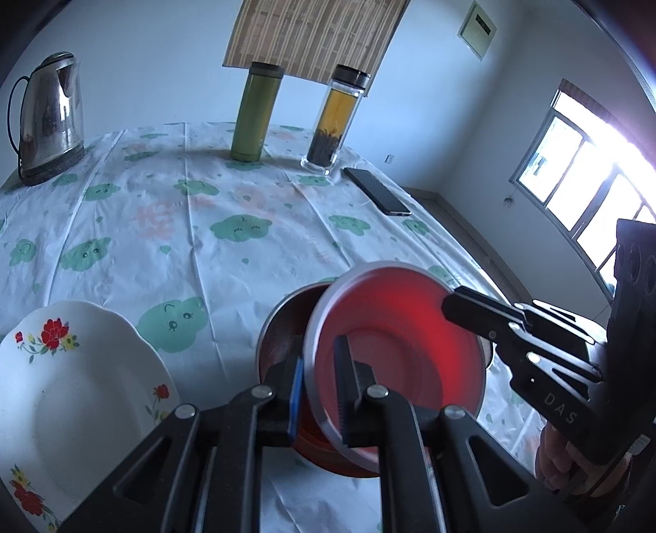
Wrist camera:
- I'd like the distance from the camera to the spot at pixel (294, 162).
- 45.6 centimetres
- Between the spot at pixel (294, 162) and the spot at pixel (231, 425), what's the distance?
- 48.3 centimetres
- Which object lies further away from the lens, the spot at pixel (258, 94) or the spot at pixel (231, 425)?
- The spot at pixel (258, 94)
- What's the distance to the spot at pixel (475, 137) from the camera position?
- 238.7 centimetres
- Given the spot at pixel (140, 290) and the spot at pixel (217, 80), return the one farther from the camera.
- The spot at pixel (217, 80)
- distance camera the spot at pixel (255, 80)
- 29.7 centimetres
- In the actual world, the spot at pixel (217, 80) is how far from the spot at pixel (258, 94)?
- 136.1 centimetres
